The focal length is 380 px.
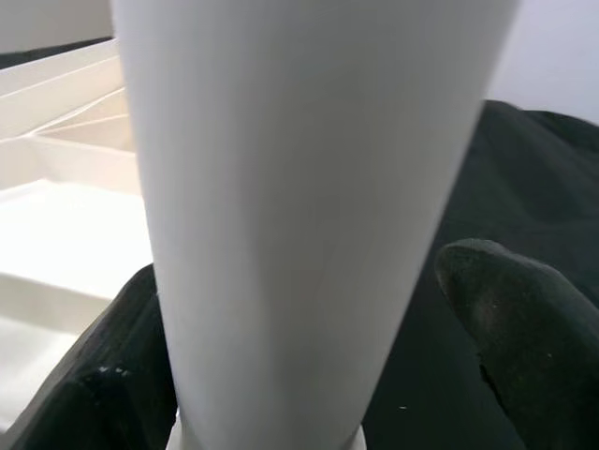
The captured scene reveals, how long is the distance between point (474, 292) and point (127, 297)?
0.236 ft

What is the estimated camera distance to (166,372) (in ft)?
0.213

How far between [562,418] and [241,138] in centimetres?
6.6

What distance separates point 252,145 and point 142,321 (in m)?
0.040

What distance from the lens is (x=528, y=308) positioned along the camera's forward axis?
2.74 inches

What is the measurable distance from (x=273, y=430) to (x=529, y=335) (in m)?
0.048

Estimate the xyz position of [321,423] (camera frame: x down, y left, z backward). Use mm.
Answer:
(33, -4, -62)

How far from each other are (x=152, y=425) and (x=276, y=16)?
0.063 meters

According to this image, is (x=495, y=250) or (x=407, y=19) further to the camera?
(x=495, y=250)

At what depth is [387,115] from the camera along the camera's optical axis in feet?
0.134

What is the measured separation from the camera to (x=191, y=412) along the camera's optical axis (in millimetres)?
66

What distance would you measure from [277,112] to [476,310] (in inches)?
2.63

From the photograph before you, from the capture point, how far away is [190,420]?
0.067 metres

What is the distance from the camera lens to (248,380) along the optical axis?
0.187 feet

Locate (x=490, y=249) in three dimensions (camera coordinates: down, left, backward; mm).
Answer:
(7, -43, -85)

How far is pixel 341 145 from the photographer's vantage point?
42 millimetres

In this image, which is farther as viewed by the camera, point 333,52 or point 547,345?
point 547,345

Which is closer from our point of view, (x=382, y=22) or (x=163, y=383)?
(x=382, y=22)

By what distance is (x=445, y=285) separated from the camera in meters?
0.096

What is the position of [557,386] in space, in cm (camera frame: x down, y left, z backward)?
(2.7, -4.2, -6.2)

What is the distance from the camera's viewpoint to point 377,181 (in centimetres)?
4.5
